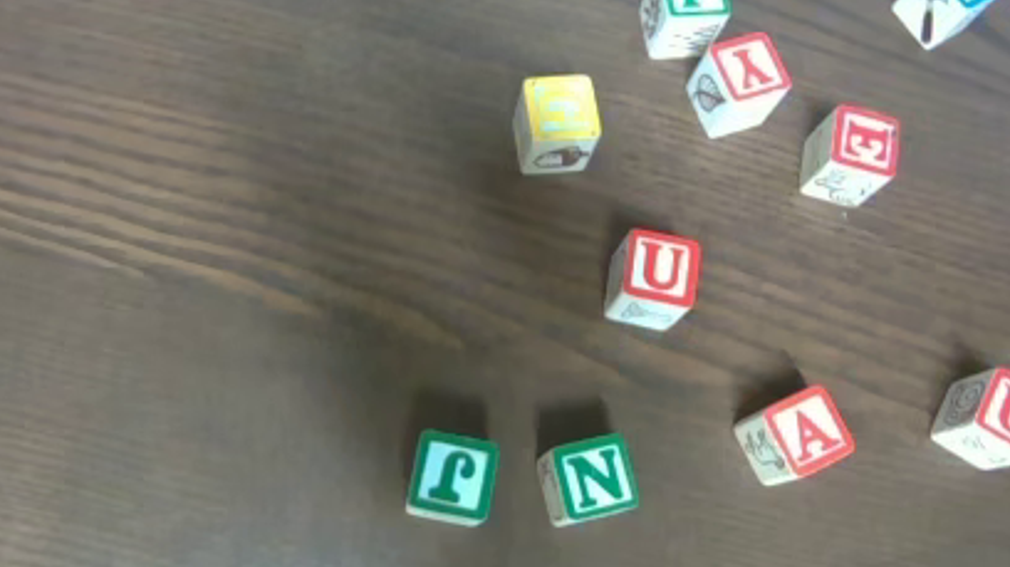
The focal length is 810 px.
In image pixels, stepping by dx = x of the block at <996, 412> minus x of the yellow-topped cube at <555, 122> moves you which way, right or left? right
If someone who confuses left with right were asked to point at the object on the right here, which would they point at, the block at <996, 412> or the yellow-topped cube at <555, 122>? the yellow-topped cube
